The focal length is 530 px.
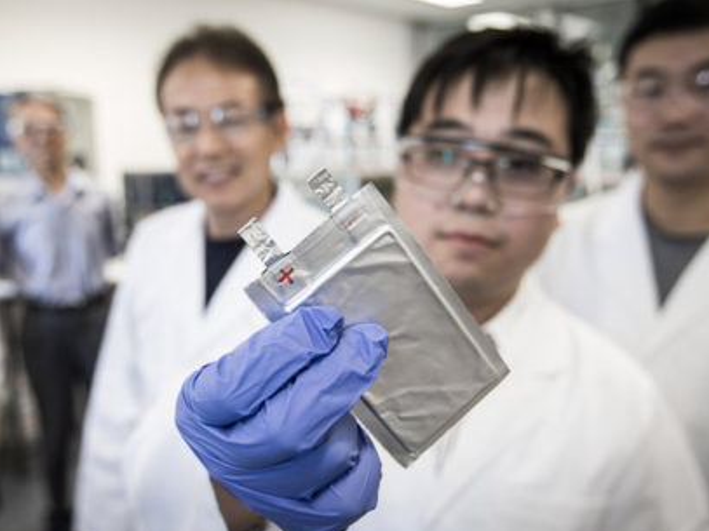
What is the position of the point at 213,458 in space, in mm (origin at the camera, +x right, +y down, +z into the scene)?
(-90, 123, 330)

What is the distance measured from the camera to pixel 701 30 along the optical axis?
3.02 ft

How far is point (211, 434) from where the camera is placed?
32 centimetres

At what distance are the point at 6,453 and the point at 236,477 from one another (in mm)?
2760

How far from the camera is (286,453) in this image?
309 millimetres

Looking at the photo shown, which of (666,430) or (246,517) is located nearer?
(246,517)

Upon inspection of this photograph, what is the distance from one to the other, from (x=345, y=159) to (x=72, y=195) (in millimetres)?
1489

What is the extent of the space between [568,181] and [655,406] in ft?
0.99

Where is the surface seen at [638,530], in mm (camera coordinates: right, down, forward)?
(319, 299, 611)

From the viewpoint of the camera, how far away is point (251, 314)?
41 cm

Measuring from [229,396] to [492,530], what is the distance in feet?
1.14

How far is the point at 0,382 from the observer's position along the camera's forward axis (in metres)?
1.88

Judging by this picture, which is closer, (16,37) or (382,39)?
(382,39)

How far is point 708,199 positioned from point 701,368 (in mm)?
348

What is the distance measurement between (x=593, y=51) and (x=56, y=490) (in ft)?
7.05

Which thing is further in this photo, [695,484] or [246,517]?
[695,484]

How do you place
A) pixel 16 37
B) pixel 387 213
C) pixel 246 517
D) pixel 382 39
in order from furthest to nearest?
pixel 16 37
pixel 382 39
pixel 246 517
pixel 387 213

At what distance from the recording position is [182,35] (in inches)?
32.2

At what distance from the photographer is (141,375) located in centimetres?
86

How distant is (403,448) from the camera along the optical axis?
0.31 meters

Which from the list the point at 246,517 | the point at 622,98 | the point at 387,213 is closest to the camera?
the point at 387,213

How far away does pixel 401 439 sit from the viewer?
0.31 metres

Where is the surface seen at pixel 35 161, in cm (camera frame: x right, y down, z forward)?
(-127, -42, 203)
